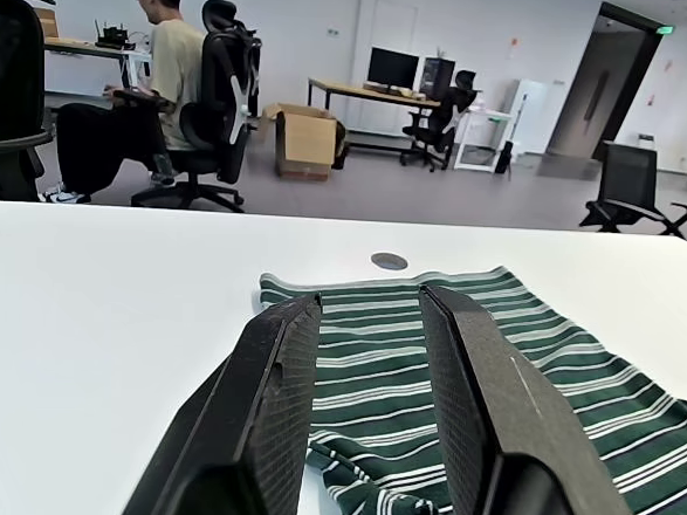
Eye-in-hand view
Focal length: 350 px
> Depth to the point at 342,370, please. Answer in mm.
292 millimetres
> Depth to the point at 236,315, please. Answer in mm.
344 millimetres
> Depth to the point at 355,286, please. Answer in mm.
419 millimetres
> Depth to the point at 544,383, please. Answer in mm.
59 millimetres
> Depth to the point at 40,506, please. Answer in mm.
175 millimetres
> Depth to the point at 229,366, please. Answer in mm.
63 millimetres
